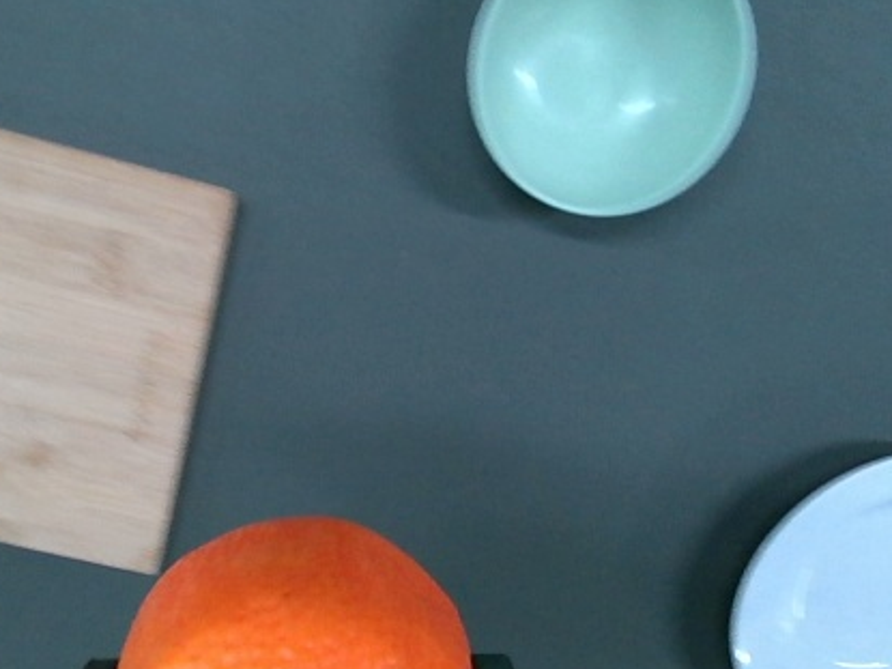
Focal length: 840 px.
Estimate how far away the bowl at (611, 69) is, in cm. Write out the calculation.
Real size ≈ 13.7 cm
Edges: (469, 64), (755, 64)
Size in the image = 755 − 469 = 286 px
Depth = focal length × real size / size in the image = 840 × 13.7 / 286 = 40.2 cm
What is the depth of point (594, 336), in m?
0.491
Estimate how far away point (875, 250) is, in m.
0.479
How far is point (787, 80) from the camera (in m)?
0.449
